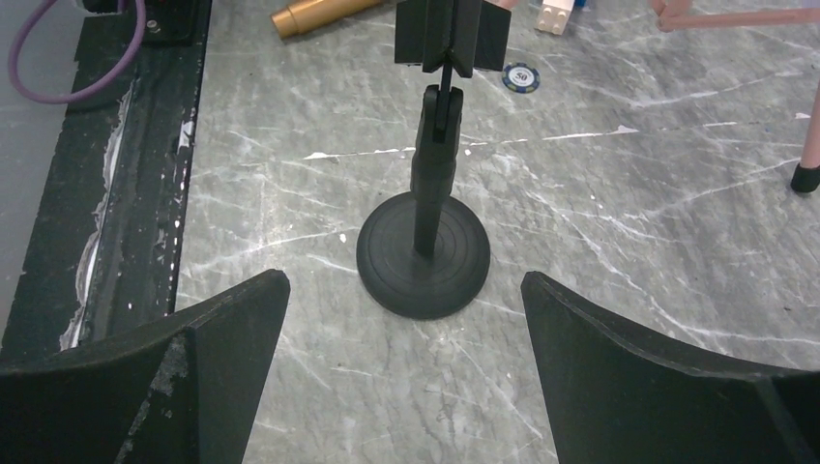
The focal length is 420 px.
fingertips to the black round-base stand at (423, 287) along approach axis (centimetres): 9.5
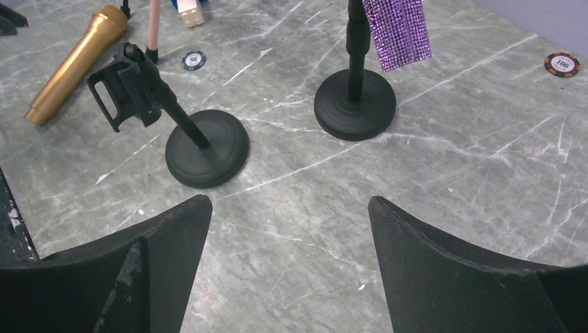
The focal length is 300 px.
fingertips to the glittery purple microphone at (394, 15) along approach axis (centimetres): 12.7
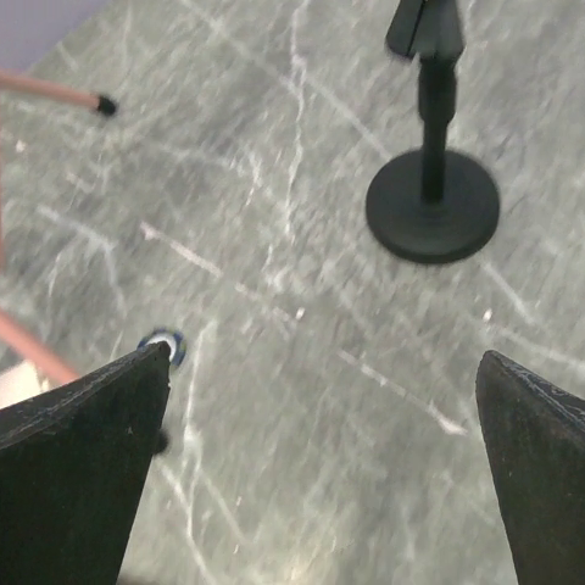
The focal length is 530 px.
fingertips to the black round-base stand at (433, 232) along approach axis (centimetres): 21.9
